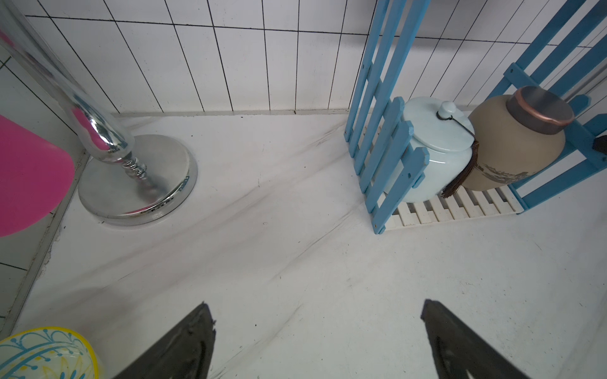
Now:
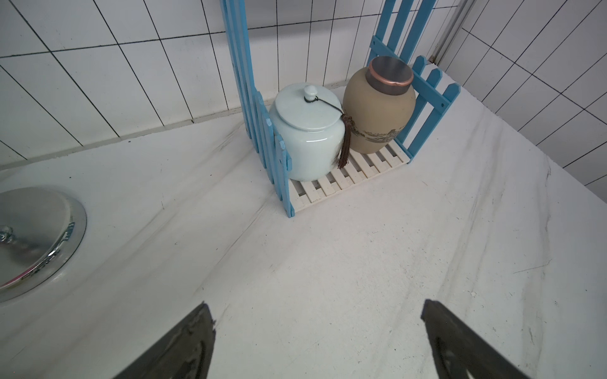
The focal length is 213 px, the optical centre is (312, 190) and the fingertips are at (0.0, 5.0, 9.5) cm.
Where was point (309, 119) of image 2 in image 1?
[439, 137]
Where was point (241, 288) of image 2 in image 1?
[315, 291]
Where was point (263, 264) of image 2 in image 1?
[341, 274]
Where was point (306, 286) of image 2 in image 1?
[383, 317]
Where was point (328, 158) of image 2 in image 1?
[443, 185]
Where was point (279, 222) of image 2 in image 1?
[363, 235]
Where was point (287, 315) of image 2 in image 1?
[358, 342]
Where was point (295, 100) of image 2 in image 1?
[426, 114]
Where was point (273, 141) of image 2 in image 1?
[403, 152]
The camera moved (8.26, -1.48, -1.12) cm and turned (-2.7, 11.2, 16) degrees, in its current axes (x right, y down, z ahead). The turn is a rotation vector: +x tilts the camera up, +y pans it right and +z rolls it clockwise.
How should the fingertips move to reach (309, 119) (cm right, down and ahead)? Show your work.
Match in image 1: (439, 137)
Lens distortion: small
Without the rotation = (439, 137) rotated by (2.7, -11.2, -16) degrees = (371, 106)
Shift in x = 371 - 309 = 62 px
Pixels from centre = 371 - 312 = 59 px
Depth = (focal length * move right - pixels from centre * move ahead) / shift = (213 * 8.26 - 59 * (-1.12)) / 62 = (1759.38 - (-66.08)) / 62 = 1825.46 / 62 = 29.4 cm
Right of the camera ~ -0.5 cm
Down from the camera ~ -9.2 cm
Offset = (right, down, depth) - fingertips = (-0.5, -9.2, 29.4) - (0.0, 5.0, 9.5) = (-0.5, -14.2, 19.9) cm
Between the fingers? no
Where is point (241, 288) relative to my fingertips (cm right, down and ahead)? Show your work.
Match in image 1: (315, 291)
Lens distortion: small
Without the rotation = (315, 291) rotated by (2.7, -11.2, -16) degrees = (300, 281)
Shift in x = 300 - 241 = 59 px
Pixels from centre = 300 - 312 = -12 px
Depth = (focal length * move right - pixels from centre * move ahead) / shift = (213 * 8.26 - (-12) * (-1.12)) / 59 = (1759.38 - 13.44) / 59 = 1745.94 / 59 = 29.6 cm
Right of the camera ~ -10.0 cm
Down from the camera ~ 12.9 cm
Offset = (right, down, depth) - fingertips = (-10.0, 12.9, 29.6) - (0.0, 5.0, 9.5) = (-10.0, 7.9, 20.1) cm
Between the fingers? no
